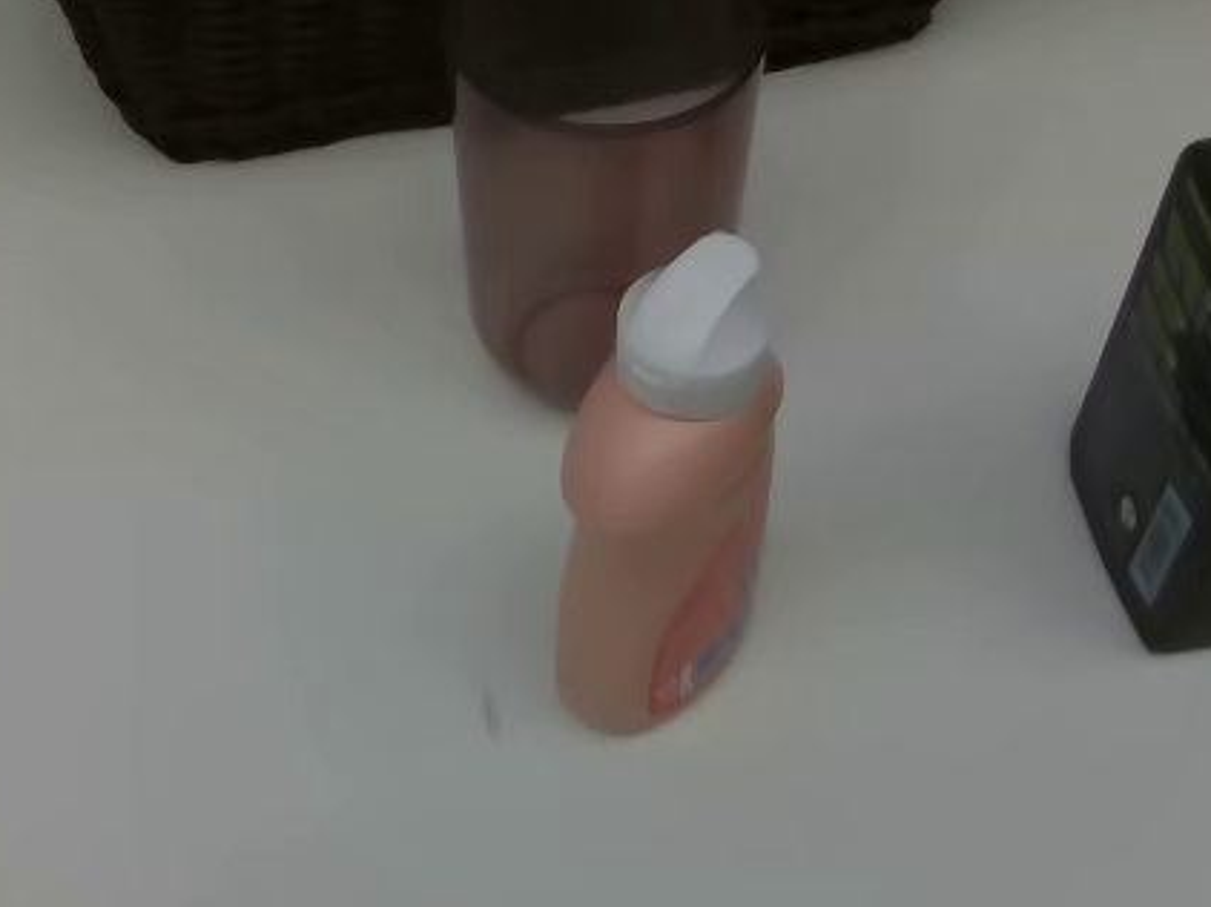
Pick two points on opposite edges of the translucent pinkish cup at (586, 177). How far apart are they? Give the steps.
Actual size ≈ 6.4 cm
Edge pixels: (460, 177), (744, 177)
Apparent size = 744 - 460 = 284 px
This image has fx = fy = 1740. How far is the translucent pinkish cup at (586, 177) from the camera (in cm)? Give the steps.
Depth = focal length · actual size / apparent size = 1740 · 6.4 / 284 = 39.2 cm
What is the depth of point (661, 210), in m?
0.377
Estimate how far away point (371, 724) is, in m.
0.399
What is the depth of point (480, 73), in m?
0.365
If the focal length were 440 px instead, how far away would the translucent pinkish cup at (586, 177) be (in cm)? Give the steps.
Depth = focal length · actual size / apparent size = 440 · 6.4 / 284 = 9.9 cm
